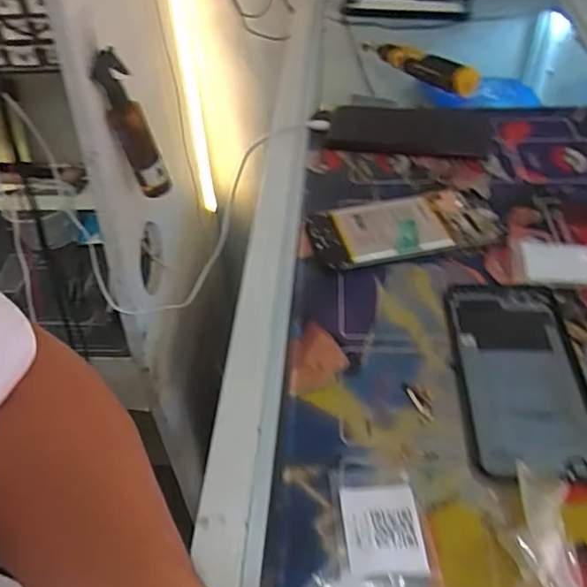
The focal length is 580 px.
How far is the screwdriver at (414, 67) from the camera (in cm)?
65.1
